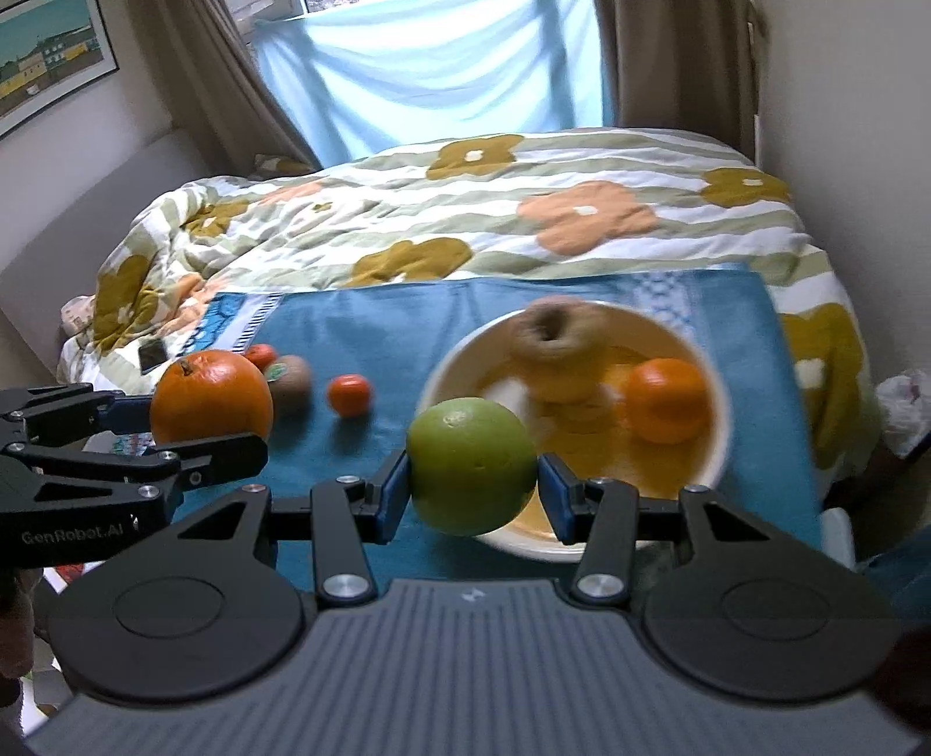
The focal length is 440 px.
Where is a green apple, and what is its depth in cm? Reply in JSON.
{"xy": [471, 467], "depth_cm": 12.7}
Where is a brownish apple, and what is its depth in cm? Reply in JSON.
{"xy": [558, 343], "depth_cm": 26.8}
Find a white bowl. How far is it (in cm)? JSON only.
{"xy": [718, 430], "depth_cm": 23.1}
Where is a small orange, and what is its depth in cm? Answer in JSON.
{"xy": [667, 399], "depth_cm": 24.0}
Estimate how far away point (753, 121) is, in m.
1.018
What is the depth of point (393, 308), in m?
0.436
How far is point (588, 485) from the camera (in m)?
0.103
